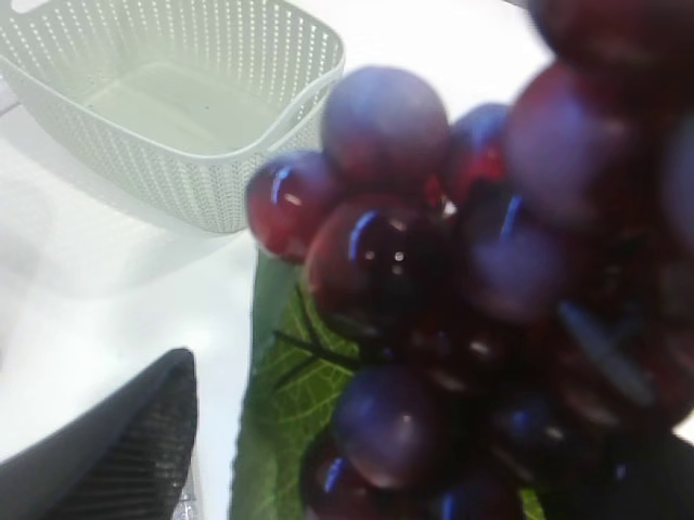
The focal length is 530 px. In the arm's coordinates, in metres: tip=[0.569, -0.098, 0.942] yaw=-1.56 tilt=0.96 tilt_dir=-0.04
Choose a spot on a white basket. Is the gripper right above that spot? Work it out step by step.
White basket: pixel (171, 96)
Spot straight below the gripper: (322, 505)
Error right in the picture ≈ -0.132 m
Error up in the picture ≈ 0.294 m
Picture right, in the arm's axes = (cos(yaw), sin(yaw)) = (cos(-1.56), sin(-1.56)) = (0.011, -1.000)
Picture up, in the arm's axes = (-sin(yaw), cos(yaw)) = (1.000, 0.011)
Move = error right · picture right + error up · picture up = -0.132 · (0.011, -1.000) + 0.294 · (1.000, 0.011) = (0.293, 0.135) m
New position = tip + move = (0.569, -0.098) + (0.293, 0.135) = (0.862, 0.037) m
Length of the move = √(0.293² + 0.135²) = 0.323 m
Lined up (within 0.02 m)? 0.323 ≥ 0.02, so no
